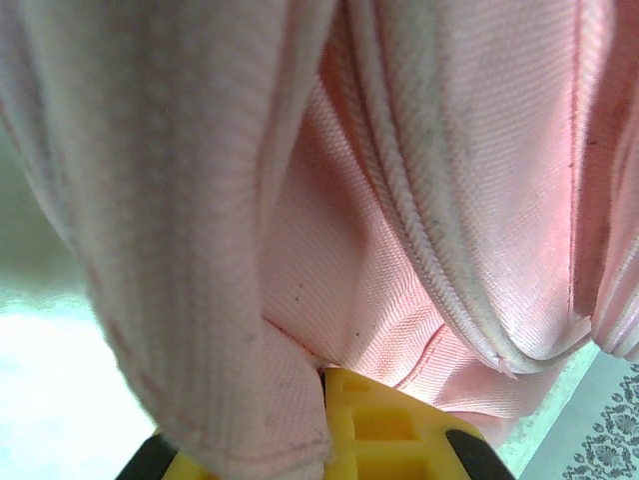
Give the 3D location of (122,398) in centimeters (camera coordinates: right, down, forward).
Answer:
(-5.6, 4.5, 11.3)

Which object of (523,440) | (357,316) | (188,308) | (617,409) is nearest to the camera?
(188,308)

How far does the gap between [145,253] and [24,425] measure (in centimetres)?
8.3

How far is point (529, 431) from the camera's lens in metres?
0.525

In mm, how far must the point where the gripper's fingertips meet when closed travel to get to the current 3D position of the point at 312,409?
28

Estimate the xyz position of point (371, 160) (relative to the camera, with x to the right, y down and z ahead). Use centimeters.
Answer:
(1.2, -1.7, 8.1)

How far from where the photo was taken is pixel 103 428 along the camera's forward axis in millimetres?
113

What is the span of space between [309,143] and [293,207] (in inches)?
0.53

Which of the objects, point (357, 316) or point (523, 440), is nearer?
point (357, 316)

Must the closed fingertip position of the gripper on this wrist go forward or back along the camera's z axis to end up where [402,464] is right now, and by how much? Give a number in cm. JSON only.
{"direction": "back", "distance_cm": 3.4}

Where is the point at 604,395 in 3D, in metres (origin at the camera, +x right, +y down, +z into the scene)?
(0.499, 0.260, 0.665)

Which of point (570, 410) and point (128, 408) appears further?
point (570, 410)

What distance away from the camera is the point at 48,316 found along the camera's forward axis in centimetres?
9.2

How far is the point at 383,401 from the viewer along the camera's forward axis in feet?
0.241

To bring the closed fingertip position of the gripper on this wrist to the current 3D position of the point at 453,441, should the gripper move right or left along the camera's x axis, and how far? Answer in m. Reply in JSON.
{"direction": "right", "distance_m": 0.021}

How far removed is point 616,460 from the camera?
62.4 centimetres

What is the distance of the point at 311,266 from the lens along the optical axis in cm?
8.7

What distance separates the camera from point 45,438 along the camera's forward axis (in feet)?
0.339

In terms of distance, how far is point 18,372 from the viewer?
3.66 inches

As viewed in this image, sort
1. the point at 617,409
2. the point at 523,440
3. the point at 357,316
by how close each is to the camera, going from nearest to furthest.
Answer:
the point at 357,316, the point at 523,440, the point at 617,409

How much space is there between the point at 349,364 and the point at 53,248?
76mm

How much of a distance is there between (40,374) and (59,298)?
0.021 m

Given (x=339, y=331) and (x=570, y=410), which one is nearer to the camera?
(x=339, y=331)

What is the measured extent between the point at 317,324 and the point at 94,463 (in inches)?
3.37

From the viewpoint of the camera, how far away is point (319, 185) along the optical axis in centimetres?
8.5

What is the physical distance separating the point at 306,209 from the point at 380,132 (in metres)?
0.022

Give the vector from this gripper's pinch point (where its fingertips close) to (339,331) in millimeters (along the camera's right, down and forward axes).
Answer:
(6, -13, 2)
